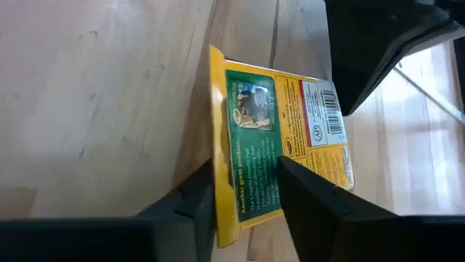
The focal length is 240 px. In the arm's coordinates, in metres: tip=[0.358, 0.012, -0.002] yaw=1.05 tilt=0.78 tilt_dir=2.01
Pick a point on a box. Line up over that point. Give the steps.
Box: at (277, 116)
Spot straight below the gripper: (253, 170)
Offset right in the picture ≈ 0.011 m
Offset up in the picture ≈ 0.027 m
Picture right, in the arm's axes = (cos(yaw), sin(yaw)) = (cos(1.05), sin(1.05)) = (0.498, 0.867)
Picture up, in the arm's axes = (-sin(yaw), cos(yaw)) = (-0.867, 0.498)
Move = offset right × picture right + offset up × picture up = 0.011 × (0.498, 0.867) + 0.027 × (-0.867, 0.498) = (-0.018, 0.023) m
New position = tip + move = (0.358, 0.012) + (-0.018, 0.023) = (0.340, 0.035) m
Distance to move = √((-0.018)² + 0.023²) = 0.029 m
Lined up to begin with (within 0.02 m)? 0.029 ≥ 0.02, so no
